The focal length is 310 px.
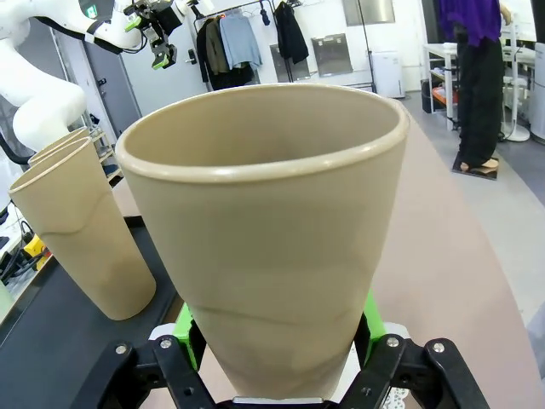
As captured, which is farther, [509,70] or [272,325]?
[509,70]

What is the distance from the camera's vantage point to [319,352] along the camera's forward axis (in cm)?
9.5

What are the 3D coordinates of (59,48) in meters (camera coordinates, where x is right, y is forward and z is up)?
(-2.416, 2.442, 1.823)

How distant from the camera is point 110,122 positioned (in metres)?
4.159

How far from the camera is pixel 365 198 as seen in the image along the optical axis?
0.062m

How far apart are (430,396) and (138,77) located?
14.646 ft

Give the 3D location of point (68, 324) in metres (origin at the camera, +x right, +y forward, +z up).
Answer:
(-0.223, 0.262, -0.118)

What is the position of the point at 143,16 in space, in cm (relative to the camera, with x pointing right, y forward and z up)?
(-23.5, 42.7, 34.3)

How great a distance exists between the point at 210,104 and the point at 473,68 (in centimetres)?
191.3

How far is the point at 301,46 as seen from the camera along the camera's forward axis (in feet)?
10.428

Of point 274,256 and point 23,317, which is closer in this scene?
point 274,256

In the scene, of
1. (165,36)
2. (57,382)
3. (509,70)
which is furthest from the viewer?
(509,70)

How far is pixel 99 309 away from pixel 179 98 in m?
3.983

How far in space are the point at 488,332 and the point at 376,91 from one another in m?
3.635

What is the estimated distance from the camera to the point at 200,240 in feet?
0.204

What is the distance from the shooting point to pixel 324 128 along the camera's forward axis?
0.108m

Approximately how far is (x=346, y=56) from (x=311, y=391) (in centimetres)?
379.6

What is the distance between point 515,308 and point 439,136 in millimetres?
2474

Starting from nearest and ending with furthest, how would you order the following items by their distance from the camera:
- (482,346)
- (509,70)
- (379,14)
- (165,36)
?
(482,346) < (165,36) < (509,70) < (379,14)

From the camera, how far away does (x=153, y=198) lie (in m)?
0.059

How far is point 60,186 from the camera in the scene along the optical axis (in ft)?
0.589

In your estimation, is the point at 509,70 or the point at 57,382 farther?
the point at 509,70

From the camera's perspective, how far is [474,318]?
18.2 cm
